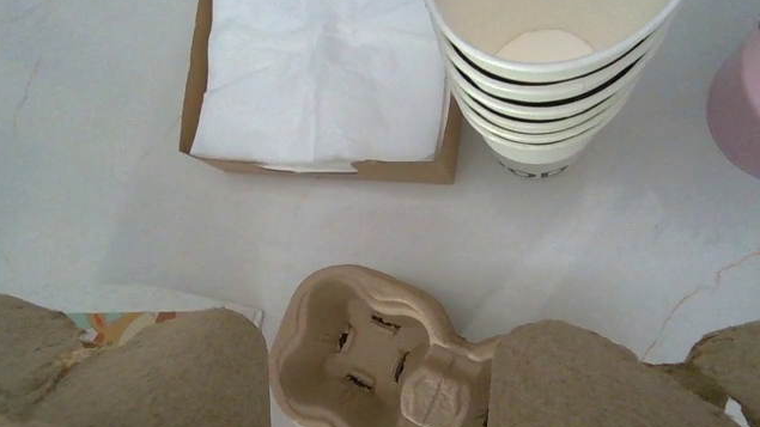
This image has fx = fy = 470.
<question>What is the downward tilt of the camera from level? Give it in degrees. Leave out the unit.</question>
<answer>69</answer>
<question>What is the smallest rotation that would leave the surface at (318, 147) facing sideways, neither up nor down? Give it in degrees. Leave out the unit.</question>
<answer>74</answer>
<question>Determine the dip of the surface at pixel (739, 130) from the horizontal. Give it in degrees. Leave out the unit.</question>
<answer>89</answer>
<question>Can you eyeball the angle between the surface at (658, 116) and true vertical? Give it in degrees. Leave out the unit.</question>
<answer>90</answer>
